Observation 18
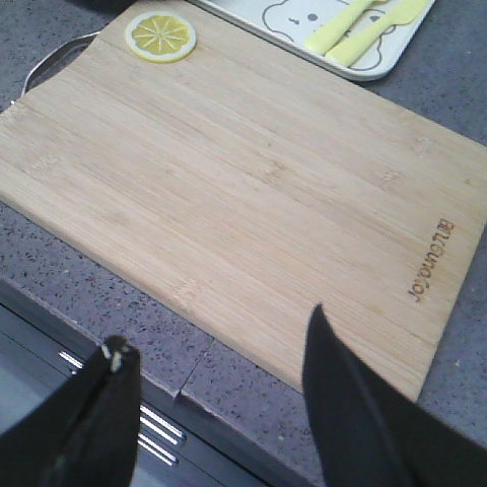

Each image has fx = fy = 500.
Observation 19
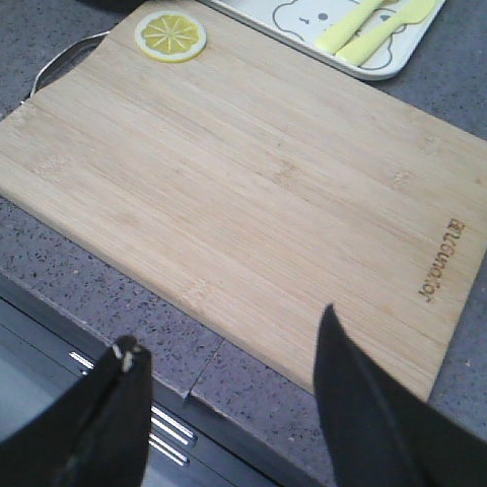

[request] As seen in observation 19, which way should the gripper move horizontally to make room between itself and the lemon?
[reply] right
